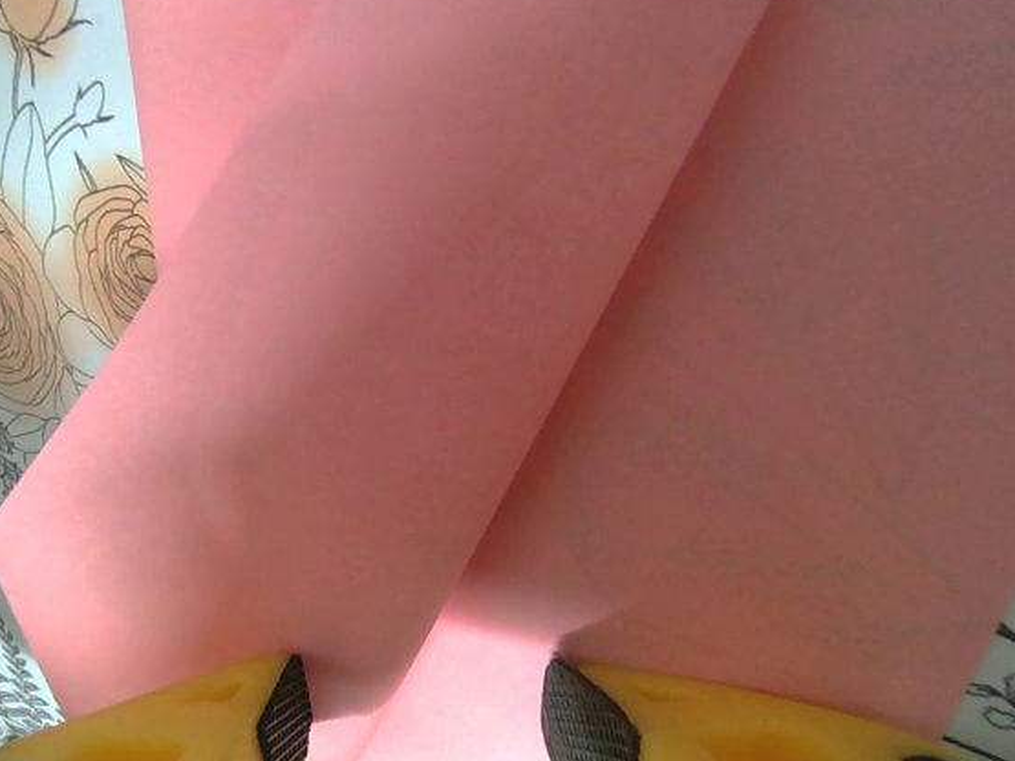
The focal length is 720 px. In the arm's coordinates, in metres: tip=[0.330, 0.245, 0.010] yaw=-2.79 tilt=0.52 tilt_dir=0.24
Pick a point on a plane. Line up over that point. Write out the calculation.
Plane: pixel (580, 339)
Where the gripper would land: (465, 660)
Error right in the image ~ 0.015 m
Error up in the image ~ 0.049 m
Image right, in the arm's axes = (cos(yaw), sin(yaw)) = (cos(-2.79), sin(-2.79)) = (-0.939, -0.344)
Image up, in the arm's axes = (-sin(yaw), cos(yaw)) = (0.344, -0.939)
Move = error right * image right + error up * image up = 0.015 * (-0.939, -0.344) + 0.049 * (0.344, -0.939) = (0.003, -0.051) m
Target = tip + move = (0.330, 0.245) + (0.003, -0.051) = (0.333, 0.194) m
Length of the move = sqrt(0.003**2 + (-0.051)**2) = 0.051 m
Lined up before the move (within 0.02 m)? 0.051 >= 0.02, so no
